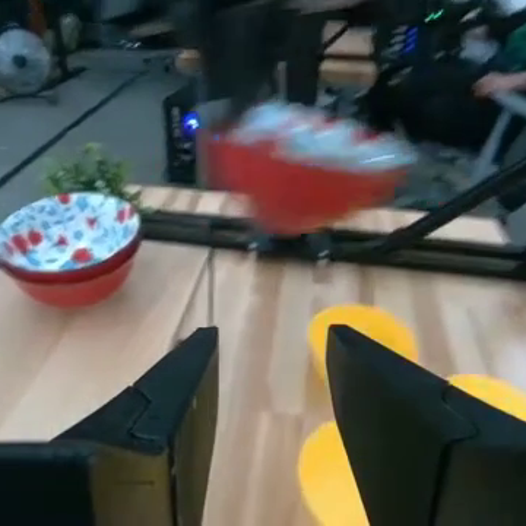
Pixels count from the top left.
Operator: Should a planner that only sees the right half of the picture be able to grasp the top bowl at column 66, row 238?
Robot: No
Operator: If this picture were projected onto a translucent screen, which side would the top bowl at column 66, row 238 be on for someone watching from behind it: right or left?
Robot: Right
